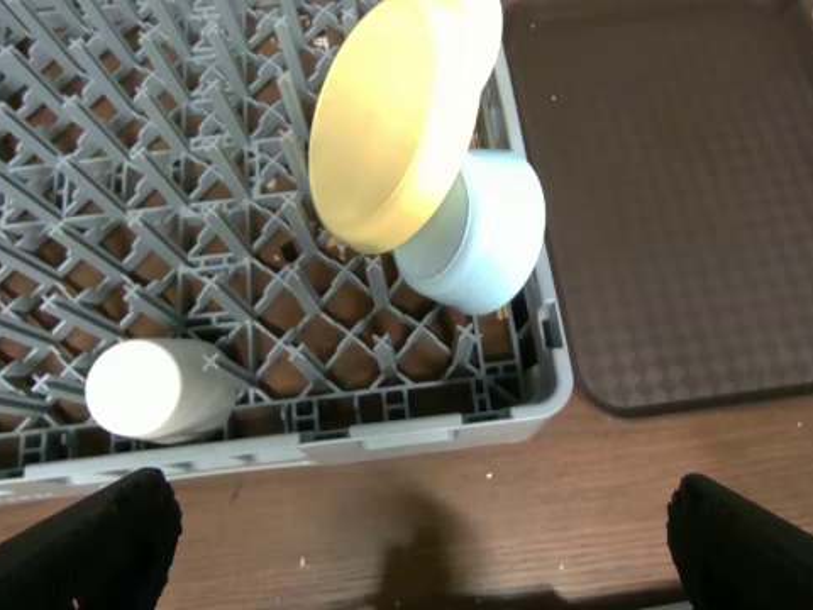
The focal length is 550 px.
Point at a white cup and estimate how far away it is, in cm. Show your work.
Position in the image: (464, 261)
Edges: (436, 299), (532, 170)
Apparent span = √((532 − 436)² + (299 − 170)²) = 161 px
True span ≈ 10.3 cm
Distance = focal length × true span ÷ apparent span = 550 × 10.3 ÷ 161 = 35.2 cm
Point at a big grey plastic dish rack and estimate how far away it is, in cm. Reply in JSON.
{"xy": [48, 155], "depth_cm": 46.2}
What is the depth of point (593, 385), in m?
0.422
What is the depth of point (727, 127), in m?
0.491
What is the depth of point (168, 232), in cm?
45.3
